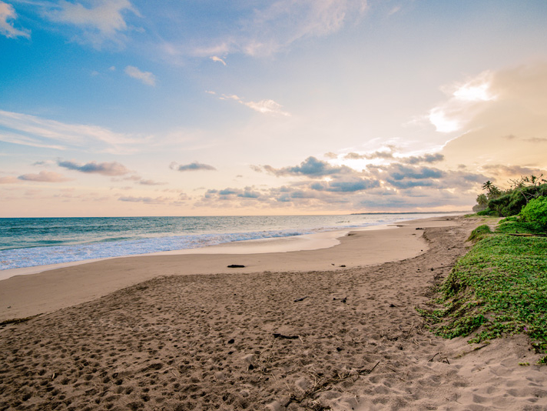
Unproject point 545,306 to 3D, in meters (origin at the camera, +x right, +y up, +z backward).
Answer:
(5.15, -1.92, -4.77)

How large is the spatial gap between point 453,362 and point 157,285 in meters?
10.4

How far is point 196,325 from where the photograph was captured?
6.89 m

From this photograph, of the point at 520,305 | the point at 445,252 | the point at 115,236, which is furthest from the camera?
the point at 115,236

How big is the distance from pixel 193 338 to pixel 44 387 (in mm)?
2623

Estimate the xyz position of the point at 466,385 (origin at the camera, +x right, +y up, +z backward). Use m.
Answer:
(2.79, -2.60, -3.66)

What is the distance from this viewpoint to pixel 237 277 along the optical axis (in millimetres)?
12226

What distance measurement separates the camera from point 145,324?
281 inches

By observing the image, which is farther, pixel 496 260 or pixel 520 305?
pixel 496 260

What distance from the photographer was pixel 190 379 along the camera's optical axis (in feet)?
15.1

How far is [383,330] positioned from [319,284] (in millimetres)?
4421

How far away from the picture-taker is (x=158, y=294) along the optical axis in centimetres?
983

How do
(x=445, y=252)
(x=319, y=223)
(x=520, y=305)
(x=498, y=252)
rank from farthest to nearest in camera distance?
(x=319, y=223)
(x=445, y=252)
(x=498, y=252)
(x=520, y=305)

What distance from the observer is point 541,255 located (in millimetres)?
8567

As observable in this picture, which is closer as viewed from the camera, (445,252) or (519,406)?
(519,406)

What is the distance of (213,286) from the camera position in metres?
10.7

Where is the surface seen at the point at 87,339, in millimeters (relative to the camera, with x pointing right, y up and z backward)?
(-4501, -3249, -6403)

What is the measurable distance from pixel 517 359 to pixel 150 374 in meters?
6.08

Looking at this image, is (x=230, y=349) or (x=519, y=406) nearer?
(x=519, y=406)

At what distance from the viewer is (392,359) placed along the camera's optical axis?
15.4 ft

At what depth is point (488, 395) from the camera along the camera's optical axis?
3341 mm

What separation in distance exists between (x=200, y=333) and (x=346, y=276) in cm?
692

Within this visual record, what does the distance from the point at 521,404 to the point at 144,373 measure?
571 centimetres
